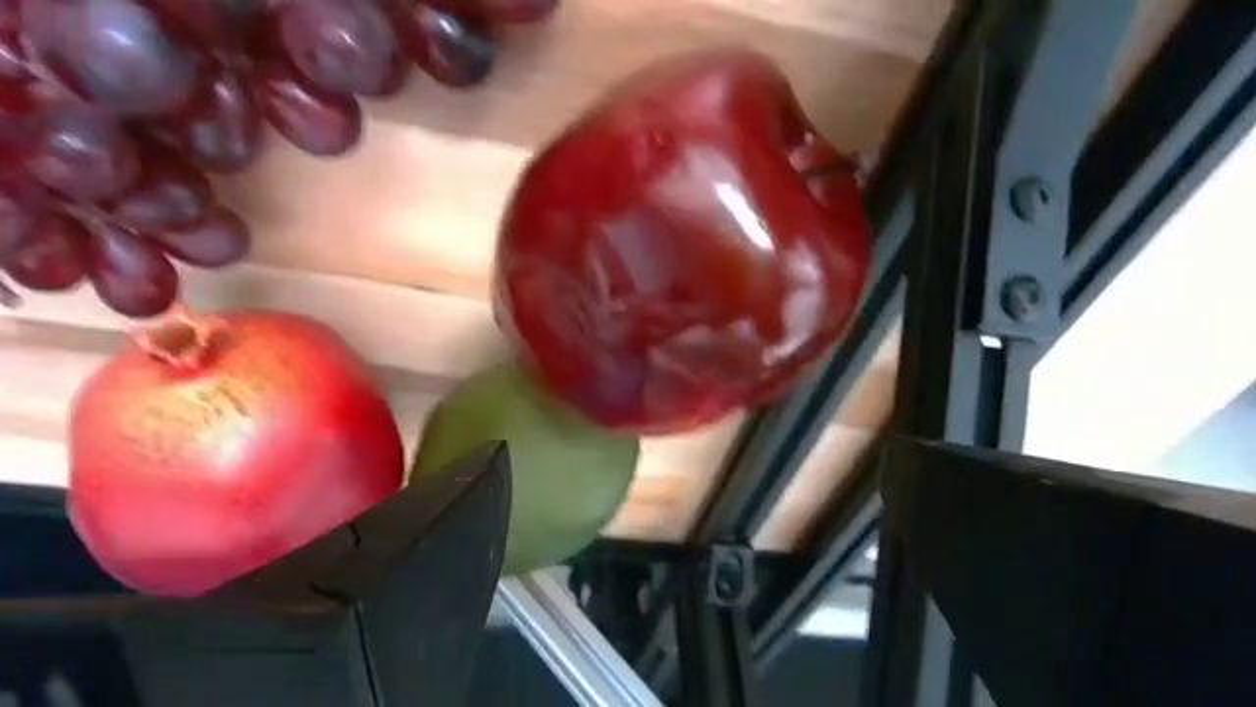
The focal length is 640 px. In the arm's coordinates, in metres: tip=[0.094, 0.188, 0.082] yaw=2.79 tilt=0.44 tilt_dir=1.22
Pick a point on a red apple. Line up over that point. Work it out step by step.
Red apple: pixel (676, 248)
Spot straight below the gripper: (689, 334)
Error right in the image ~ -0.003 m
Error up in the image ~ 0.017 m
Image right, in the arm's axes = (cos(yaw), sin(yaw)) = (cos(2.79), sin(2.79)) = (-0.939, 0.344)
Image up, in the arm's axes = (-sin(yaw), cos(yaw)) = (-0.344, -0.939)
Move = error right * image right + error up * image up = -0.003 * (-0.939, 0.344) + 0.017 * (-0.344, -0.939) = (-0.003, -0.017) m
Goal = tip + move = (0.094, 0.188) + (-0.003, -0.017) = (0.091, 0.171) m
Distance to move = sqrt((-0.003)**2 + (-0.017)**2) = 0.017 m
Lined up to begin with (within 0.02 m)? 0.017 < 0.02, so yes
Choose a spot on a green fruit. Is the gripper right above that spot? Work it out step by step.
Green fruit: pixel (540, 472)
Spot straight below the gripper: (689, 334)
Error right in the image ~ -0.038 m
Error up in the image ~ -0.057 m
Image right, in the arm's axes = (cos(yaw), sin(yaw)) = (cos(2.79), sin(2.79)) = (-0.939, 0.344)
Image up, in the arm's axes = (-sin(yaw), cos(yaw)) = (-0.344, -0.939)
Move = error right * image right + error up * image up = -0.038 * (-0.939, 0.344) + (-0.057) * (-0.344, -0.939) = (0.055, 0.040) m
Goal = tip + move = (0.094, 0.188) + (0.055, 0.040) = (0.149, 0.228) m
Distance to move = sqrt(0.055**2 + 0.040**2) = 0.068 m
Lined up (within 0.02 m)? 0.068 >= 0.02, so no
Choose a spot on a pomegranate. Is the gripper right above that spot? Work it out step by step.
Pomegranate: pixel (224, 442)
Spot straight below the gripper: (689, 334)
Error right in the image ~ -0.110 m
Error up in the image ~ -0.032 m
Image right, in the arm's axes = (cos(yaw), sin(yaw)) = (cos(2.79), sin(2.79)) = (-0.939, 0.344)
Image up, in the arm's axes = (-sin(yaw), cos(yaw)) = (-0.344, -0.939)
Move = error right * image right + error up * image up = -0.110 * (-0.939, 0.344) + (-0.032) * (-0.344, -0.939) = (0.114, -0.008) m
Goal = tip + move = (0.094, 0.188) + (0.114, -0.008) = (0.208, 0.180) m
Distance to move = sqrt(0.114**2 + (-0.008)**2) = 0.114 m
Lined up (within 0.02 m)? 0.114 >= 0.02, so no
